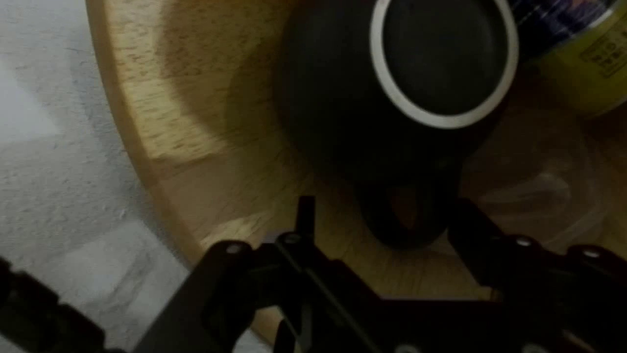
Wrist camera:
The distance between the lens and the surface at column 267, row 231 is 18.7 cm.
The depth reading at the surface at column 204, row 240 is 17.9 cm.
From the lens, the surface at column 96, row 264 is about 17.7 cm away.
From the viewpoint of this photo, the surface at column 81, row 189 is 19.7 cm away.
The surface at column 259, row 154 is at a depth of 19.5 cm.
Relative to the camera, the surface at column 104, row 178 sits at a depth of 20.7 cm.
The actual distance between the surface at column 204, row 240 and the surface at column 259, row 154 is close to 5.3 cm.
